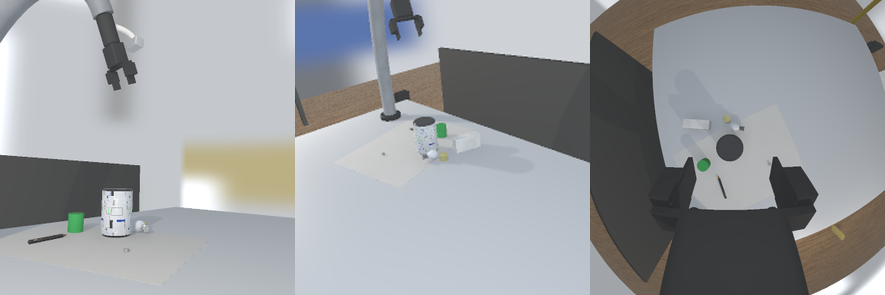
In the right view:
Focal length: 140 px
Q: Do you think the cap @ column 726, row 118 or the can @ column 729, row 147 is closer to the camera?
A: It looks like the can is nearer.
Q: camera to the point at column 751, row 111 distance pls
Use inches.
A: Depth: 18.4in.
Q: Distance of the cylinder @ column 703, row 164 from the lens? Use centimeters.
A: It's roughly 43.3cm from the lens.
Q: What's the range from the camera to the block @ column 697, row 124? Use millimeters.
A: The block @ column 697, row 124 sits about 419mm away.
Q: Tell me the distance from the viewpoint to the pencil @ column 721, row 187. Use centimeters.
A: It's about 47.8cm away.
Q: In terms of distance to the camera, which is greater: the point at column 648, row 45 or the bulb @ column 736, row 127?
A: Farther: the point at column 648, row 45
